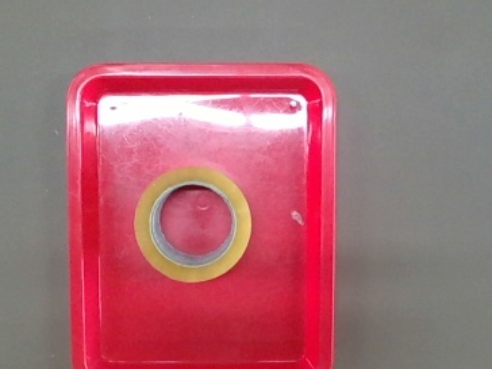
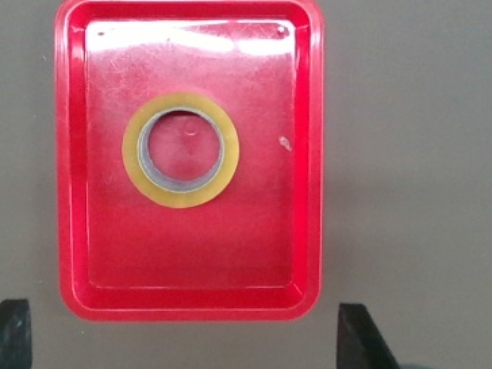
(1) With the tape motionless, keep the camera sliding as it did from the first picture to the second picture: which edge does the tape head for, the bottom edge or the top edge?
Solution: the top edge
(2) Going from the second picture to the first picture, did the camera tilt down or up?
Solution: up
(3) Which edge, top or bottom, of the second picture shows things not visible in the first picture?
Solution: bottom
